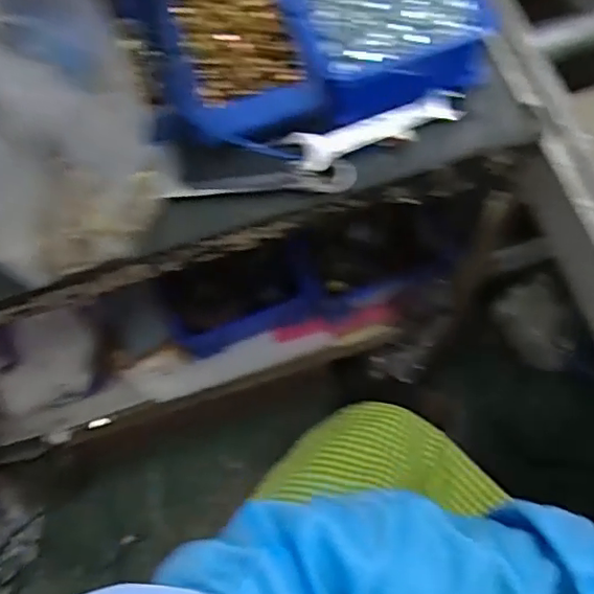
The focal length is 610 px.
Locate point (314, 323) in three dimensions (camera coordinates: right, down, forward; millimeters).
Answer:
(26, 41, 910)

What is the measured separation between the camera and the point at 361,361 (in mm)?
1256

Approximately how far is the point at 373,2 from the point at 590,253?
11.11 inches

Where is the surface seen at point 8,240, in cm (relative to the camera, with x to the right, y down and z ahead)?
(-22.3, -4.3, 48.9)

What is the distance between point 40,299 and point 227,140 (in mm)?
213

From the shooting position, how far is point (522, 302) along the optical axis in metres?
1.219

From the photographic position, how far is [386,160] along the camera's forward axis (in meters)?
0.561

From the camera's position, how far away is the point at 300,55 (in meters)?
0.535

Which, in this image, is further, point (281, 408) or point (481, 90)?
point (281, 408)

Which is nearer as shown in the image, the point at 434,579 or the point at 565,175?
the point at 434,579

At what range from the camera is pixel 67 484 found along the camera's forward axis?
119.7 centimetres

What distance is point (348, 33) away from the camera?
532 mm

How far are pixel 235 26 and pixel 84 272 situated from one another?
242 millimetres

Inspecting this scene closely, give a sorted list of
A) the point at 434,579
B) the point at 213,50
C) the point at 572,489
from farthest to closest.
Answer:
the point at 572,489 → the point at 213,50 → the point at 434,579

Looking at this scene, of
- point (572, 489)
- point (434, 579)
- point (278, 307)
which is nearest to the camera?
point (434, 579)

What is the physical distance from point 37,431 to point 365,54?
0.707 meters

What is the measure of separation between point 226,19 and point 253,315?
0.436 meters

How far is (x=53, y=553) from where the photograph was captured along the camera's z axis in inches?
47.42

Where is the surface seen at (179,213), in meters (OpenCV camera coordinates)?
(-0.101, -0.071, 0.542)

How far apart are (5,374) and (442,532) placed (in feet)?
2.173

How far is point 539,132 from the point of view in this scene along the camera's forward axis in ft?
1.778

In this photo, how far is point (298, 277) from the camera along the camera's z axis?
0.890 meters

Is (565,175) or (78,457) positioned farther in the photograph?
(78,457)
